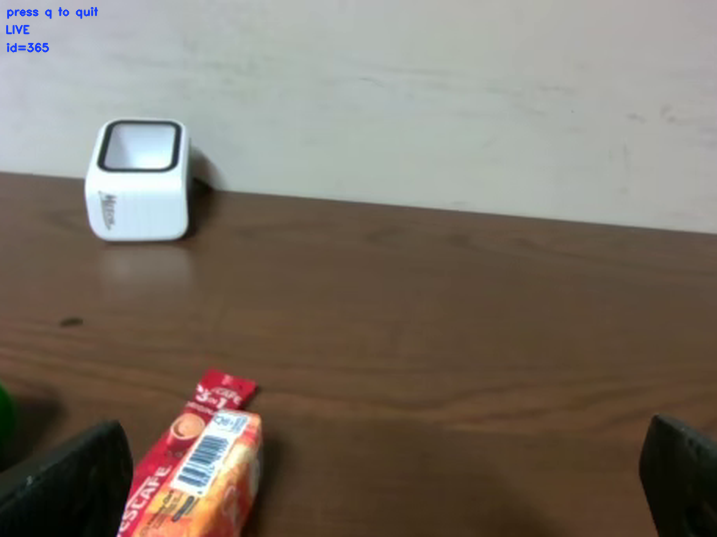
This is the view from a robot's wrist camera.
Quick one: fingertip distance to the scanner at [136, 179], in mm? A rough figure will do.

439 mm

